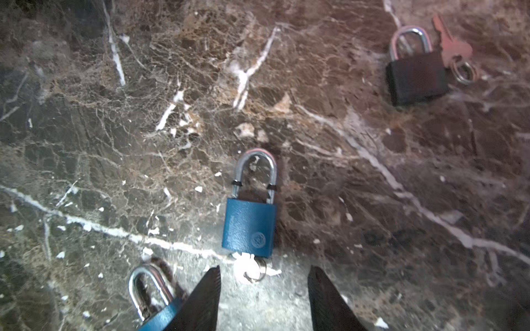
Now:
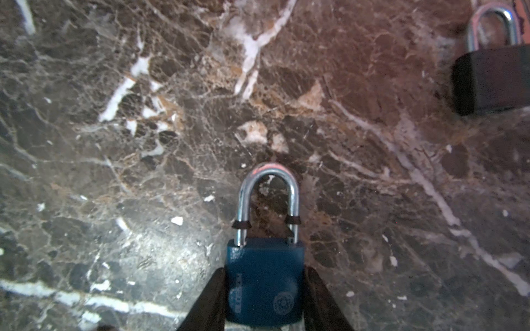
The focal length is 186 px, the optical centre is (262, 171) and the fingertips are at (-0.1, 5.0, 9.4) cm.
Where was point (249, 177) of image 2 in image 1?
[241, 157]
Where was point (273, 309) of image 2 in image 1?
[251, 243]
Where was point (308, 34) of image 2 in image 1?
[279, 64]
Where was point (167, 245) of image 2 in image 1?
[192, 205]
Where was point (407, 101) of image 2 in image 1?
[352, 100]
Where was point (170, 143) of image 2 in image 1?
[195, 140]
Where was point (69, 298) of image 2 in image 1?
[136, 238]
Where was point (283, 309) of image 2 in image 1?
[257, 244]
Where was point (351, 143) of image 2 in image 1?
[312, 132]
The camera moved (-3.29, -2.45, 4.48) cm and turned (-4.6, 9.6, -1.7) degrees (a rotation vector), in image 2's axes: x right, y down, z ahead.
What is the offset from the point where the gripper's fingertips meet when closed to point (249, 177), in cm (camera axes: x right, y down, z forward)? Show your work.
In image 1: (241, 157)
Lens distortion: small
Corrected for the turn = (241, 157) rotated by (4.6, -9.6, 1.7) degrees = (209, 140)
Disparity in x = 209 − 249 = -40 px
Pixels from centre = 209 − 262 = -53 px
Depth = (focal length × move right − pixels from centre × move ahead) ÷ disparity = (186 × (-3.29) − (-53) × 4.48) ÷ (-40) = (-611.94 − (-237.44)) ÷ (-40) = -374.5 ÷ (-40) = 9.4 cm
Right of the camera = (x − centre x) × depth ÷ focal length = (249 − 262) × 9.4 ÷ 186 = -0.7 cm
Down from the camera = (y − centre y) × depth ÷ focal length = (177 − 171) × 9.4 ÷ 186 = 0.3 cm
From the fingertips = (right, down, depth) − fingertips = (-0.7, 0.3, 9.4) − (-0.1, 5.0, 9.4) = (-0.6, -4.7, 0.0) cm
If I closed now, would that point be between the fingertips? no
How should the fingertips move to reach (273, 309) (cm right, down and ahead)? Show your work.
In image 1: (251, 243)
Lens distortion: small
Corrected for the turn = (251, 243) rotated by (4.6, -9.6, 1.7) degrees = (218, 227)
Disparity in y = 227 − 309 = -82 px
Pixels from centre = 227 − 171 = 56 px
Depth = (focal length × move down − pixels from centre × move ahead) ÷ disparity = (186 × (-2.45) − 56 × 4.48) ÷ (-82) = (-455.7 − 250.88) ÷ (-82) = -706.58 ÷ (-82) = 8.6 cm
Right of the camera ≈ 0.5 cm
Down from the camera ≈ 6.0 cm
From the fingertips = (right, down, depth) − fingertips = (0.5, 6.0, 8.6) − (-0.1, 5.0, 9.4) = (0.6, 1.0, -0.8) cm
If I closed now, would that point be between the fingertips? yes
